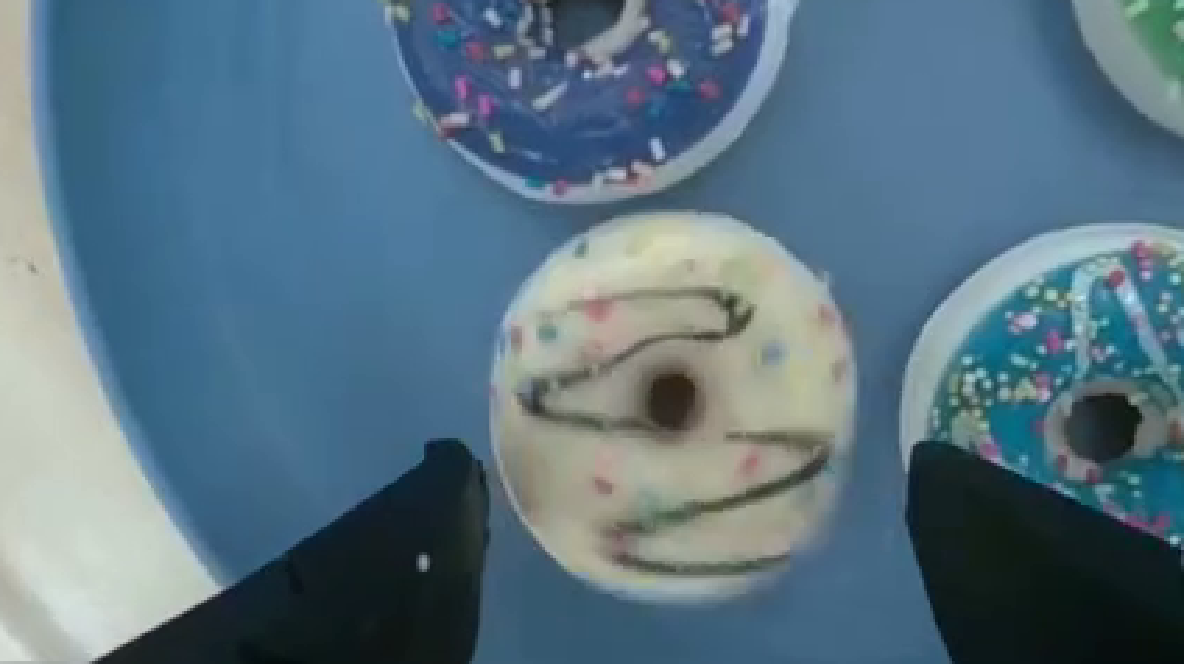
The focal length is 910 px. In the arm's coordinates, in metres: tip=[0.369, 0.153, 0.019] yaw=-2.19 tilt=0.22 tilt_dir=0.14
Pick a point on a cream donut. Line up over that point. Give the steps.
Cream donut: pixel (668, 397)
Spot straight below the gripper: (702, 463)
Error right in the picture ~ -0.004 m
Error up in the picture ~ 0.008 m
Picture right, in the arm's axes = (cos(yaw), sin(yaw)) = (cos(-2.19), sin(-2.19)) = (-0.580, -0.814)
Picture up, in the arm's axes = (-sin(yaw), cos(yaw)) = (0.814, -0.580)
Move = error right * picture right + error up * picture up = -0.004 * (-0.580, -0.814) + 0.008 * (0.814, -0.580) = (0.009, -0.001) m
New position = tip + move = (0.369, 0.153) + (0.009, -0.001) = (0.378, 0.152) m
Length of the move = sqrt(0.009**2 + (-0.001)**2) = 0.009 m
Lined up already (within 0.02 m)? 0.009 < 0.02, so yes
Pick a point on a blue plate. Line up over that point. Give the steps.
Blue plate: pixel (222, 232)
Spot straight below the gripper: (702, 463)
Error right in the picture ~ -0.063 m
Error up in the picture ~ 0.028 m
Picture right, in the arm's axes = (cos(yaw), sin(yaw)) = (cos(-2.19), sin(-2.19)) = (-0.580, -0.814)
Picture up, in the arm's axes = (-sin(yaw), cos(yaw)) = (0.814, -0.580)
Move = error right * picture right + error up * picture up = -0.063 * (-0.580, -0.814) + 0.028 * (0.814, -0.580) = (0.059, 0.035) m
New position = tip + move = (0.369, 0.153) + (0.059, 0.035) = (0.428, 0.188) m
Length of the move = sqrt(0.059**2 + 0.035**2) = 0.069 m
Lined up already (within 0.02 m)? 0.069 >= 0.02, so no
